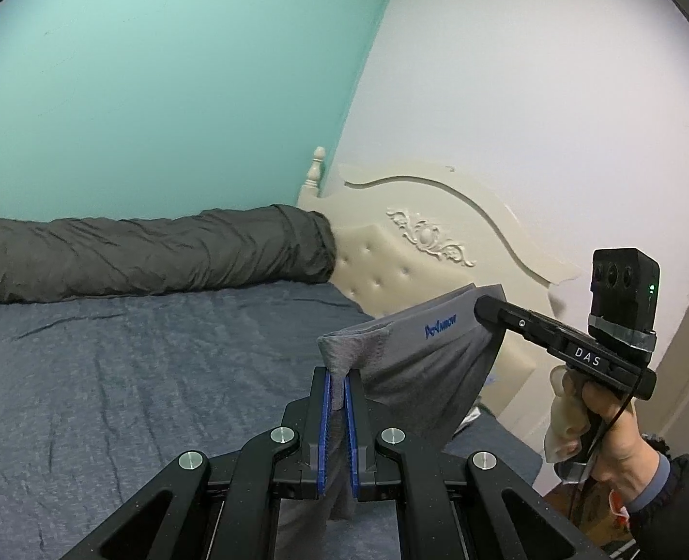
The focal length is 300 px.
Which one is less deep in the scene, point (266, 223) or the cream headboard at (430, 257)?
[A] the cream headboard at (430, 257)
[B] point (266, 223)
A
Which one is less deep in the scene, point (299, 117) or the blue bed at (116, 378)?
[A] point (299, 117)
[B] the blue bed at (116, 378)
B
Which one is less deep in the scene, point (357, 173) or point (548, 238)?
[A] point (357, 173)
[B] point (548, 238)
B
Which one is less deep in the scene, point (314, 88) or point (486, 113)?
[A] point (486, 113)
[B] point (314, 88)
A
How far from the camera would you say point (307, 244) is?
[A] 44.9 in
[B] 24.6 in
A
